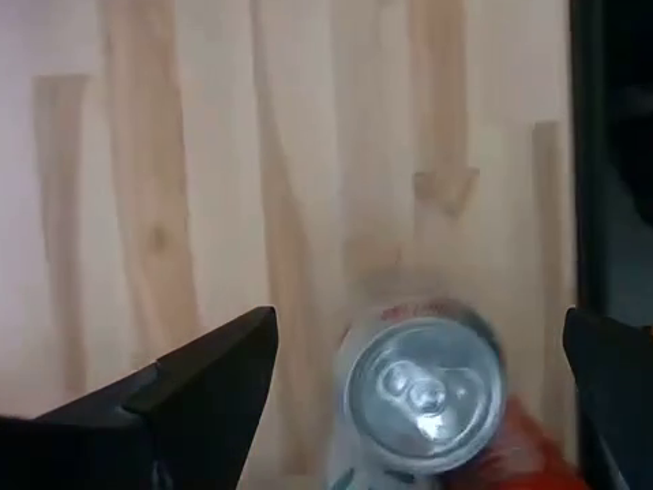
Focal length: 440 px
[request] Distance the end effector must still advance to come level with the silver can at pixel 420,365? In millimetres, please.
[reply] 34
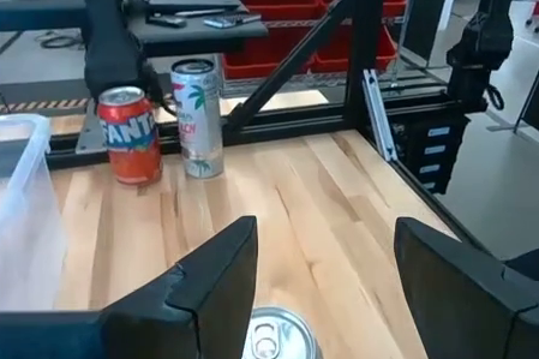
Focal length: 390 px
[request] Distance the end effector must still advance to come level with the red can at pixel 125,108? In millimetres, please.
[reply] 364
